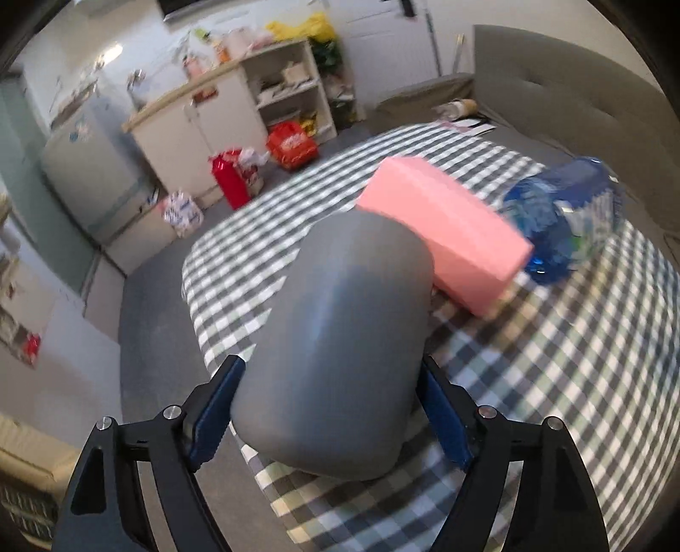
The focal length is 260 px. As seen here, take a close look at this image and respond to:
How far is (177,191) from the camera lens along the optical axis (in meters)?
1.30

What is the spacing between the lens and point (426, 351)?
0.14m

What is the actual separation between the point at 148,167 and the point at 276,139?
85.5 cm

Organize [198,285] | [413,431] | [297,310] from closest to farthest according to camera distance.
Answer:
[297,310]
[413,431]
[198,285]

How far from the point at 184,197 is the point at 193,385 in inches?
42.10

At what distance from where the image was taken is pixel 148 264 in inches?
52.98

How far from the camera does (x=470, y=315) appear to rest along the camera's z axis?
0.463 feet

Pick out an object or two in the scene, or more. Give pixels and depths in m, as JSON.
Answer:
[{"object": "grey cup", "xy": [340, 340], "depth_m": 0.084}, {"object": "pink box", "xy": [442, 229], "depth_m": 0.123}]

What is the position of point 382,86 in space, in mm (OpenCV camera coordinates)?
(347, -1370, 1334)

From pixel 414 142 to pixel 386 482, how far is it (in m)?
0.35

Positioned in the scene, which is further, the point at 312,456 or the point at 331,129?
the point at 331,129

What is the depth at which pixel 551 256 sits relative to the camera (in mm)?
112

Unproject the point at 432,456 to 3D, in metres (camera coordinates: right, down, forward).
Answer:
(0.050, 0.081, 0.102)

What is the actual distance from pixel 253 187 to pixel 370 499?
4.883 ft

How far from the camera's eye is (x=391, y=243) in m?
0.10

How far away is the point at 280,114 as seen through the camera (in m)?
1.49

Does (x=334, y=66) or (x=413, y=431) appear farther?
(x=334, y=66)

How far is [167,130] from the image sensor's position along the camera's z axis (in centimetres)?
106.5
